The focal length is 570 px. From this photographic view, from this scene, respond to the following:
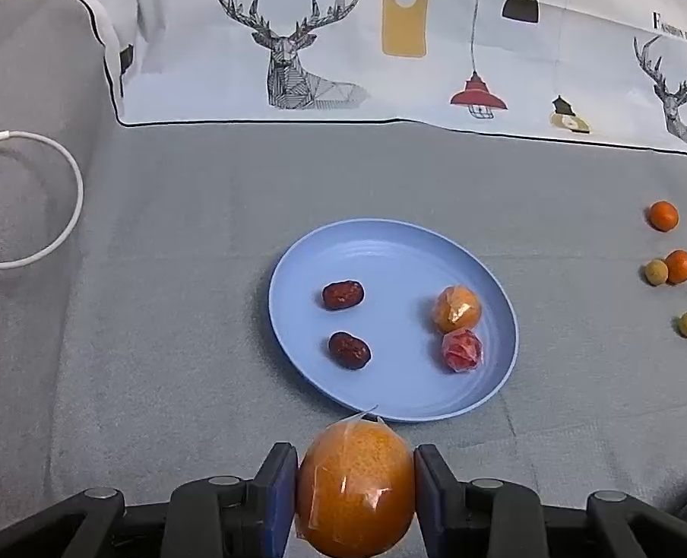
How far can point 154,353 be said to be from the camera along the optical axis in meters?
0.398

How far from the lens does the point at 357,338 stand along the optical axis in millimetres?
412

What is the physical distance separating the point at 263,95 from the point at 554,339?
0.423 m

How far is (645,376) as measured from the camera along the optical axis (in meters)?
0.451

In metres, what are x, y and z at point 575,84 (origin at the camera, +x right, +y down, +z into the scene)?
(0.337, -0.290, 0.746)

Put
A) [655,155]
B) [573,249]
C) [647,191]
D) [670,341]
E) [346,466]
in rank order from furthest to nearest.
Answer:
[655,155] > [647,191] > [573,249] > [670,341] > [346,466]

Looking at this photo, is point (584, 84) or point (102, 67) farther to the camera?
point (584, 84)

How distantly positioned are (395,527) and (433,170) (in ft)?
1.684

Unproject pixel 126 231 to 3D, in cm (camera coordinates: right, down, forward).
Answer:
(-19.3, -4.4, 47.6)

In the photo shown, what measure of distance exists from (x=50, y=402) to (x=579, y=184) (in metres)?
0.597

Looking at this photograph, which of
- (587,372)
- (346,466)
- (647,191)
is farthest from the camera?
(647,191)

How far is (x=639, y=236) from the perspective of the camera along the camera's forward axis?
1.931 feet

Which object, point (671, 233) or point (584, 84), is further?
point (584, 84)

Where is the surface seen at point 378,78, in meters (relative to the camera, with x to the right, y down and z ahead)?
(0.043, -0.254, 0.683)

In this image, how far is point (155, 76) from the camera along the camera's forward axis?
61.8 centimetres

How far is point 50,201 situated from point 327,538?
12.35 inches

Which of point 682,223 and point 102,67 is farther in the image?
point 682,223

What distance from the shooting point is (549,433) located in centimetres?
40.0

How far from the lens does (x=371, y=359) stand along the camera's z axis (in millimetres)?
421

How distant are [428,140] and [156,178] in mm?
307

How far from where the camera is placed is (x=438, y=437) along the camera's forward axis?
387 mm

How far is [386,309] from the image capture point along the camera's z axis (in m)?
0.454

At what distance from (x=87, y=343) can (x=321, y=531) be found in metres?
0.324
